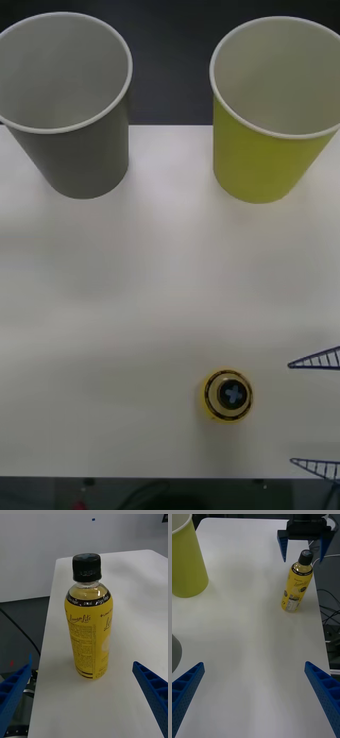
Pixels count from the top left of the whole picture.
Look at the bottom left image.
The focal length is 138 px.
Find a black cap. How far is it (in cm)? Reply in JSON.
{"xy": [86, 566], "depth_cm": 13.5}
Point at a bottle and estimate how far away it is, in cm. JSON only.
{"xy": [89, 622], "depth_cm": 16.0}
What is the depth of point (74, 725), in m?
0.199
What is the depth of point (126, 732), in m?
0.192
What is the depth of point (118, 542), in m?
1.548
